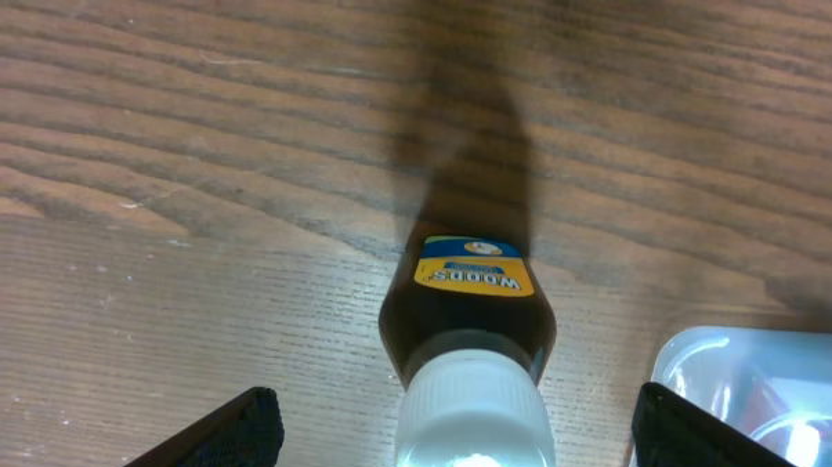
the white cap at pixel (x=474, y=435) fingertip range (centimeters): 2
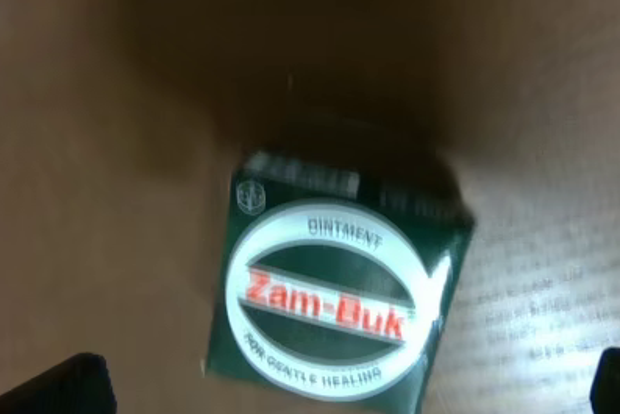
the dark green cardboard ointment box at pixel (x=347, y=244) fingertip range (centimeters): 4
